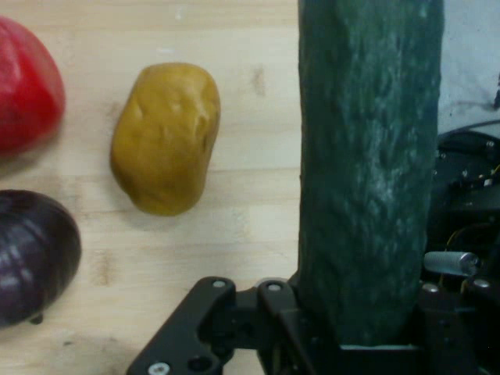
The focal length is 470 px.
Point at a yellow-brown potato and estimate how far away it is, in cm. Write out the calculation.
Location: (166, 137)
Edges: (146, 212), (182, 62)
Span in pixels = sqrt((182 - 146)^2 + (212 - 62)^2) = 154 px
Physical span: about 9.1 cm
Distance from the camera = focal length * physical span / span in pixels = 470 * 9.1 / 154 = 27.8 cm
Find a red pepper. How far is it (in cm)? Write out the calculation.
Location: (23, 85)
Edges: (32, 33), (32, 145)
Span in pixels = 145 - 33 = 112 px
Physical span: about 6.8 cm
Distance from the camera = focal length * physical span / span in pixels = 470 * 6.8 / 112 = 28.5 cm
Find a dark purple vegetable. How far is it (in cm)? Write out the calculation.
Location: (31, 254)
Edges: (41, 194), (41, 316)
Span in pixels = 316 - 194 = 122 px
Physical span: about 6.6 cm
Distance from the camera = focal length * physical span / span in pixels = 470 * 6.6 / 122 = 25.4 cm
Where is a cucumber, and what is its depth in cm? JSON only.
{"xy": [368, 164], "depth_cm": 10.6}
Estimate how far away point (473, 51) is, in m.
1.033
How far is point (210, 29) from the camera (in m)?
0.323
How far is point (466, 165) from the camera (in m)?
0.782
